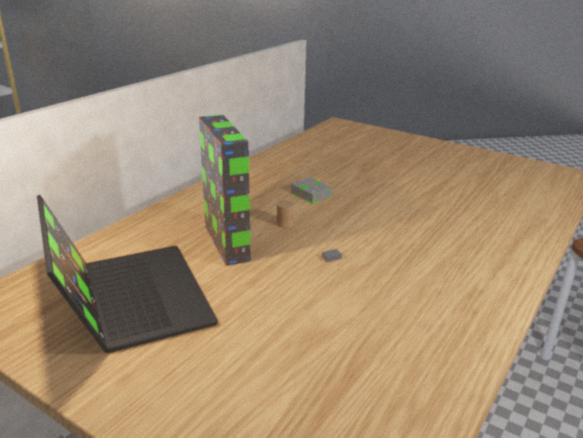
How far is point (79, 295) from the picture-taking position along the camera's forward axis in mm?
962

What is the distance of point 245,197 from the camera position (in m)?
1.16

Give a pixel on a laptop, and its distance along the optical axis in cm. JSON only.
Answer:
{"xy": [125, 290], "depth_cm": 111.1}

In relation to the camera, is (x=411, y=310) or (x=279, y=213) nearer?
(x=411, y=310)

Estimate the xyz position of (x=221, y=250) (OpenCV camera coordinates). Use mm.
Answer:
(-154, 70, 1238)

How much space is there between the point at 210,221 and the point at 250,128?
76.0cm

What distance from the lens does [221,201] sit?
1162mm

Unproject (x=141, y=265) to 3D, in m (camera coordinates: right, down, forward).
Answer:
(-0.319, 0.099, 1.194)

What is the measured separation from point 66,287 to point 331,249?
23.00 inches

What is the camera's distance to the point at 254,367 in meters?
0.95

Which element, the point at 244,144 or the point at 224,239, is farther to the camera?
the point at 224,239

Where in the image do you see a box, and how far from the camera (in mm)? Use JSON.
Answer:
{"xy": [225, 188], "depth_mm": 1137}

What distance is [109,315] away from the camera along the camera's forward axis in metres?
1.04

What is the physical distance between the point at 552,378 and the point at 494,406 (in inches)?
10.34

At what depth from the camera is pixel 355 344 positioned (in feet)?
3.29

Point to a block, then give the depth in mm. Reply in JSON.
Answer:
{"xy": [331, 255], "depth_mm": 1243}

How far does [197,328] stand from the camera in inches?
40.30

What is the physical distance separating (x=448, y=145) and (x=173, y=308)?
1216mm

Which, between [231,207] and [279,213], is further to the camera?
[279,213]

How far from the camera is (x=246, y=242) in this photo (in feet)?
3.98
